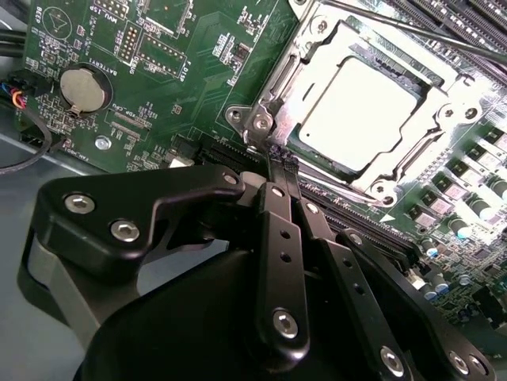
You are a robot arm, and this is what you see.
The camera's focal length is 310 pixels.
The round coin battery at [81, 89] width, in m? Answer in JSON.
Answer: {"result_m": 0.023}
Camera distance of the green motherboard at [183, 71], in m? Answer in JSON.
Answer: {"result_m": 0.140}
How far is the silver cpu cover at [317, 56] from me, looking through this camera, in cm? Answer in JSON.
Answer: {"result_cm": 12.8}
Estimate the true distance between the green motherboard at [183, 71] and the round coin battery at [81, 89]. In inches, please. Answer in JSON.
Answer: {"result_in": 1.8}
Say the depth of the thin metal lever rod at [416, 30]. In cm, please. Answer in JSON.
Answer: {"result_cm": 12.5}
